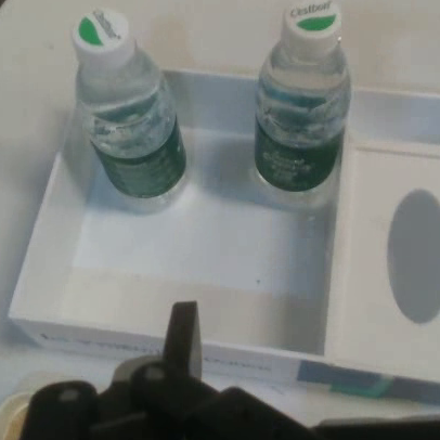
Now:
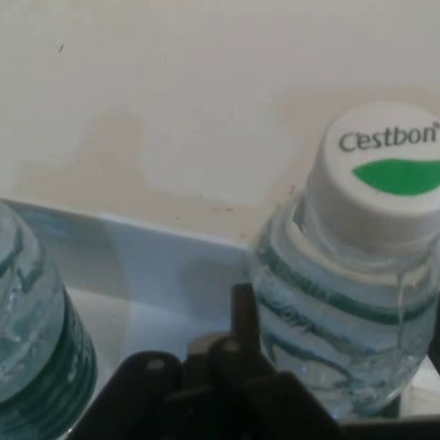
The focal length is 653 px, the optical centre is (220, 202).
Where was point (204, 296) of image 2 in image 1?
[239, 118]
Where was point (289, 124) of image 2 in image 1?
[282, 14]
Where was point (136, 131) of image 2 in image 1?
[182, 29]
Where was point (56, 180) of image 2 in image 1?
hidden
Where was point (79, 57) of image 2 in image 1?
out of view
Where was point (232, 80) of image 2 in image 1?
out of view
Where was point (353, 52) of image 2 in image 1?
out of view
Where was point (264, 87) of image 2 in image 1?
out of view
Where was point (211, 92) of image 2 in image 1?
out of view
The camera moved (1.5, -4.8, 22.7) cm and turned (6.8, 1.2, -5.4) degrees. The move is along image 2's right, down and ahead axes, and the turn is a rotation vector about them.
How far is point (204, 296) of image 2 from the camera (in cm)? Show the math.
In image 1: (239, 118)
Lens distortion: small
Corrected for the turn = (239, 118) rotated by (-6.8, -1.2, 5.4) degrees = (229, 197)
Shift in y = 197 - 296 = -99 px
Pixels from centre = 197 - 202 = -5 px
Depth = (focal length × move down - pixels from centre × move ahead) / shift = (653 × (-4.8) - (-5) × 22.7) / (-99) = (-3134.4 - (-113.5)) / (-99) = -3020.9 / (-99) = 30.5 cm
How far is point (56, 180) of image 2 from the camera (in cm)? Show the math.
In image 1: hidden, so can't triangulate
Depth by eye ≈ 36.8 cm
